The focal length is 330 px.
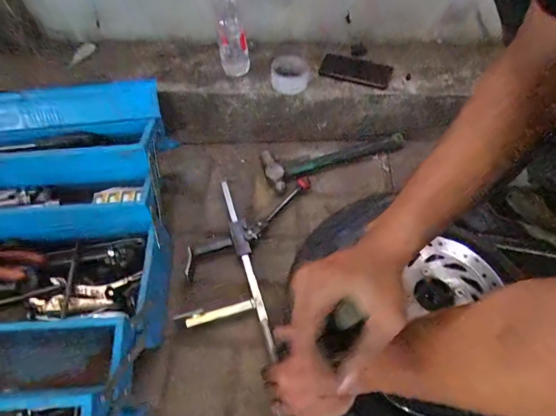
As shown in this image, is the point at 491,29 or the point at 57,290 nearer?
the point at 57,290

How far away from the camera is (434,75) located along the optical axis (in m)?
0.74

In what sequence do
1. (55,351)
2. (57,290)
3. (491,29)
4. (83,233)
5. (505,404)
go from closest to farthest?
1. (505,404)
2. (55,351)
3. (57,290)
4. (83,233)
5. (491,29)

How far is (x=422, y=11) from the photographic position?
29.09 inches

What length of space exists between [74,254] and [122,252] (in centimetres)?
9.3

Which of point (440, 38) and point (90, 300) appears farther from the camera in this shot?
point (440, 38)

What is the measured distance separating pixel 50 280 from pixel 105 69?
526 millimetres

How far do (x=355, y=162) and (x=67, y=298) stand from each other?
62.6 cm

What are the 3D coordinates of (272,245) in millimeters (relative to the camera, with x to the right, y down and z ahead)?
(-12, 77, 662)

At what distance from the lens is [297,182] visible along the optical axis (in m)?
0.72

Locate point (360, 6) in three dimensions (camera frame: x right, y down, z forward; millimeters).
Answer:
(186, -453, 735)

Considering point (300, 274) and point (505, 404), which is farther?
point (300, 274)

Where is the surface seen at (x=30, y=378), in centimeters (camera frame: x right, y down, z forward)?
(-33.6, 23.2, 44.4)

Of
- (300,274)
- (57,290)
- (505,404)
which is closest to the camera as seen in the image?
(505,404)

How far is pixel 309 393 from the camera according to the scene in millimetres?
431

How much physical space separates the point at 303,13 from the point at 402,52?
0.817 ft

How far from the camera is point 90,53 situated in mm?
722

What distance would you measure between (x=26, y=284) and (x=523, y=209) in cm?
83.7

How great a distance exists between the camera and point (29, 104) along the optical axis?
617 mm

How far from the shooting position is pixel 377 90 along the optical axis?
2.393 ft

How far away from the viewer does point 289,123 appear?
2.482 ft

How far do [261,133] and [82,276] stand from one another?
460 mm

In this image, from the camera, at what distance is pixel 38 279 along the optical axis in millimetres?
542
